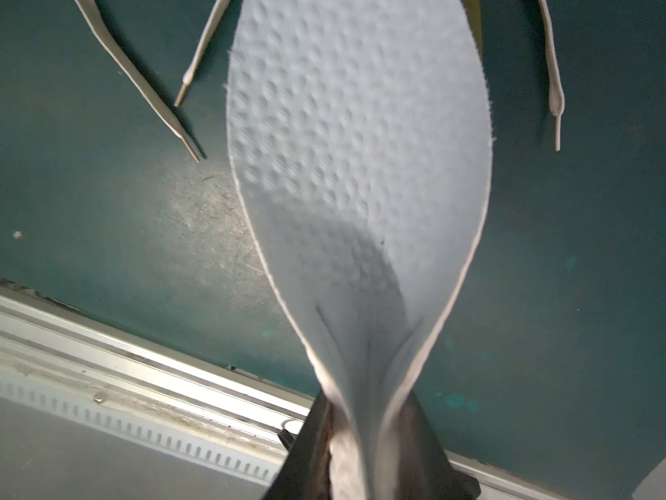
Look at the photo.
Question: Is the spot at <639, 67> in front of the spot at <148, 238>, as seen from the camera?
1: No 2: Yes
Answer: 2

